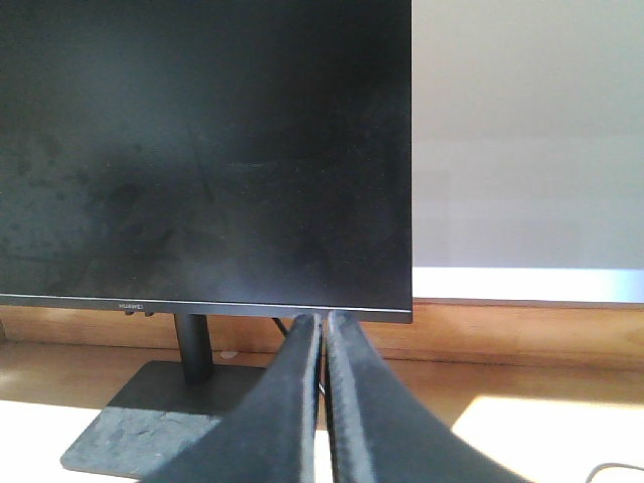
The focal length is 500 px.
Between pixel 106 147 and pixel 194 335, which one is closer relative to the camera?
pixel 106 147

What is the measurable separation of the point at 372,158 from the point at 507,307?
30.5 centimetres

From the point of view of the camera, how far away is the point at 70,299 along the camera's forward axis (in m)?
0.497

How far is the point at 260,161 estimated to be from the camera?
0.417 metres

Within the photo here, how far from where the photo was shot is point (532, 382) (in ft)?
1.914

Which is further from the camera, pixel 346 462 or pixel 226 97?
pixel 226 97

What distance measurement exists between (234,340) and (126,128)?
0.351 meters

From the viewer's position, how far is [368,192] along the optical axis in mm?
406

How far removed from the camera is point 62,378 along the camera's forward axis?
0.654m

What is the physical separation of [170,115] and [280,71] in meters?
0.102

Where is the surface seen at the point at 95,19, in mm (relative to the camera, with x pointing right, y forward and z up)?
(-185, 409, 170)

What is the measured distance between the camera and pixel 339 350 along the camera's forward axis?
0.098 meters

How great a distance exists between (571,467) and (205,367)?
1.320 feet

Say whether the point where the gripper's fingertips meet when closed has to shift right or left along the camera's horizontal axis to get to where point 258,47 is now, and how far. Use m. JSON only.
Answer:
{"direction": "left", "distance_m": 0.051}

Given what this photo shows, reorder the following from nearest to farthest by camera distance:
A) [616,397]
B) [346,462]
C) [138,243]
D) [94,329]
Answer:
[346,462], [138,243], [616,397], [94,329]

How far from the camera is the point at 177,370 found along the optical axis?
0.643 metres

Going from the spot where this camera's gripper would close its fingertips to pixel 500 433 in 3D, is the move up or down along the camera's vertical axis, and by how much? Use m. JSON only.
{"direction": "down", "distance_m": 0.178}

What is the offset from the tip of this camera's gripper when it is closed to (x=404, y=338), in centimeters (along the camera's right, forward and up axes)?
(10.1, 51.5, -11.0)

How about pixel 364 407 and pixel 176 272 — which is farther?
pixel 176 272

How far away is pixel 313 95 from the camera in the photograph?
392 millimetres

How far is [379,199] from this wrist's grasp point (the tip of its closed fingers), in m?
0.294

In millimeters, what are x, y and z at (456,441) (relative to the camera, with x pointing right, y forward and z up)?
(18, 69, -29)

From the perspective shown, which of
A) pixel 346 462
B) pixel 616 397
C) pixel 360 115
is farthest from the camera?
pixel 616 397

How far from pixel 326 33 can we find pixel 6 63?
0.284 meters

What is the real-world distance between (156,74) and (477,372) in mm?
481

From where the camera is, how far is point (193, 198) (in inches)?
17.29

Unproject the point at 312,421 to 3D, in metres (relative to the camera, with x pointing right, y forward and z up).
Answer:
(-0.002, 0.076, -0.029)
